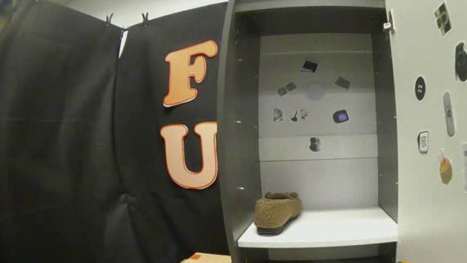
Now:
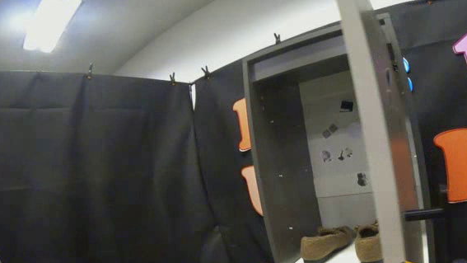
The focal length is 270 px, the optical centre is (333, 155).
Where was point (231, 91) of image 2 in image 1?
[167, 41]
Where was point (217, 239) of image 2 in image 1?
[121, 210]
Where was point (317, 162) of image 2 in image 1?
[266, 120]
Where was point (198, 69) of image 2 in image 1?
[137, 15]
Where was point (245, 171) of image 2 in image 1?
[166, 131]
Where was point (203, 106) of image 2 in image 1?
[131, 55]
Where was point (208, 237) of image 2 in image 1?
[113, 207]
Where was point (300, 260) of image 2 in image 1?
[251, 229]
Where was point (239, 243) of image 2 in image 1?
[146, 216]
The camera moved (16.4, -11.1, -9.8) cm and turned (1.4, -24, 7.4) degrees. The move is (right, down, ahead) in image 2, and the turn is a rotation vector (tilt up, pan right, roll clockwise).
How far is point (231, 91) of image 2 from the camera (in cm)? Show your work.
Same point in image 1: (167, 41)
Lens distortion: too large to triangulate
Estimated depth ≈ 128.0 cm
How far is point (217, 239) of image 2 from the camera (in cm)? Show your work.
Same point in image 1: (121, 210)
Lens distortion: too large to triangulate
Estimated depth ≈ 120.1 cm
